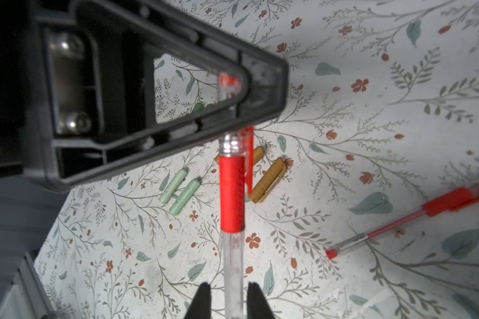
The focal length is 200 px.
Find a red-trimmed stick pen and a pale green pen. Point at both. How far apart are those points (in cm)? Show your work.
Red-trimmed stick pen: at (466, 196), depth ≈ 15.4 cm
Pale green pen: at (174, 184), depth ≈ 30.4 cm
Gap across the image ≈ 26.2 cm
Depth gap = 30.4 - 15.4 = 15.0 cm
Straight-line distance = √(gap across the image² + depth gap²) = √(26.2² + 15.0²) = 30.2 cm
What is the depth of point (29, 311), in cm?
39.7
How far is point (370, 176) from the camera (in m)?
0.196
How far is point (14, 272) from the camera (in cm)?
46.5
